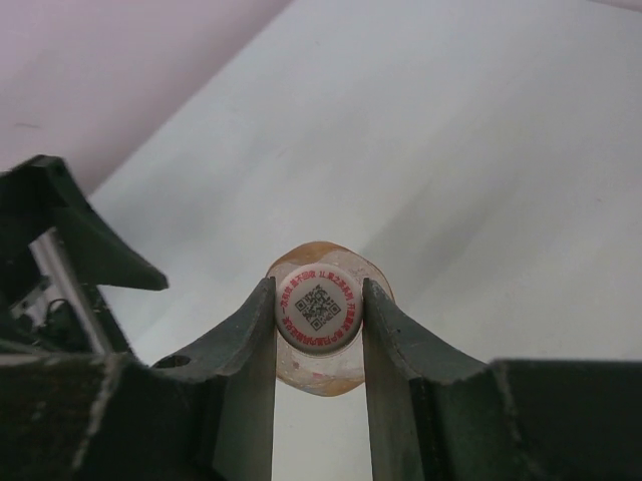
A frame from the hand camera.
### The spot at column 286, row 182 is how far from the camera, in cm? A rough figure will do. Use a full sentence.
The spot at column 286, row 182 sits 52 cm from the camera.

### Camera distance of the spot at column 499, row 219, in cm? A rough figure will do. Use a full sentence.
The spot at column 499, row 219 lies at roughly 40 cm from the camera.

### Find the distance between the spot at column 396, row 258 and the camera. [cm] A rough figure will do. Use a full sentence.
The z-distance from the camera to the spot at column 396, row 258 is 42 cm.

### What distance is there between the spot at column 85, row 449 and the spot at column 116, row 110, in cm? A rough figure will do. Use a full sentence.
The distance from the spot at column 85, row 449 to the spot at column 116, row 110 is 74 cm.

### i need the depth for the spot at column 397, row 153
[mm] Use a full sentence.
The depth of the spot at column 397, row 153 is 477 mm.

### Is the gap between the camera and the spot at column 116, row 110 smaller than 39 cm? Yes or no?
No

